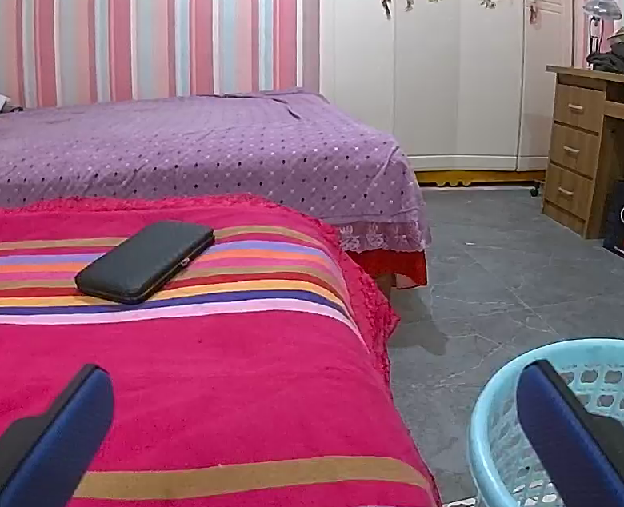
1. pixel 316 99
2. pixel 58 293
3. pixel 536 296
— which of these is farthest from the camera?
pixel 316 99

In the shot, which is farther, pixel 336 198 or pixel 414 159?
pixel 414 159

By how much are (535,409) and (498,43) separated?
2.86m

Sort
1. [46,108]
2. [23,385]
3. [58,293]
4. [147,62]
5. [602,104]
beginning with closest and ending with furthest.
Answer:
[23,385], [58,293], [602,104], [46,108], [147,62]

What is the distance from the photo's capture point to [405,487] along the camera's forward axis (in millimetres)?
246

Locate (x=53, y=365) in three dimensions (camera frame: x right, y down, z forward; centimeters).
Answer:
(-18.8, 8.4, 31.9)

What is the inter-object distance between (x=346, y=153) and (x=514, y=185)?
1980mm

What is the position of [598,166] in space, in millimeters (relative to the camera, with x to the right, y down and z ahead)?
(1237, -356, 1846)

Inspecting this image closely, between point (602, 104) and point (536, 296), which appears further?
point (602, 104)

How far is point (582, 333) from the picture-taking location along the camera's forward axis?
127.5cm

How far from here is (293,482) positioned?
237mm

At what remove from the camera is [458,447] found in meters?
0.92

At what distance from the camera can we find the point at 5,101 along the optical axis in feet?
8.42

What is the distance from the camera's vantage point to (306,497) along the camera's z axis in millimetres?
229

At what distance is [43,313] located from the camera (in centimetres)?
38.5

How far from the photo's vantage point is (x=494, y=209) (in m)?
2.35

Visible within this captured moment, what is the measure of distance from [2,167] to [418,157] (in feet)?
7.02

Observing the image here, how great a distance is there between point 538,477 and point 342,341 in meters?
0.22

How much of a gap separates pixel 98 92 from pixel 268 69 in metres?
1.11

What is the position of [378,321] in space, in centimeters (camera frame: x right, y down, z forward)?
(8.4, 8.6, 61.8)

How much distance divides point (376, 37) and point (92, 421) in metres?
2.60

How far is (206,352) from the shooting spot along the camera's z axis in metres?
0.35

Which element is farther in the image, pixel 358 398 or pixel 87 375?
pixel 358 398
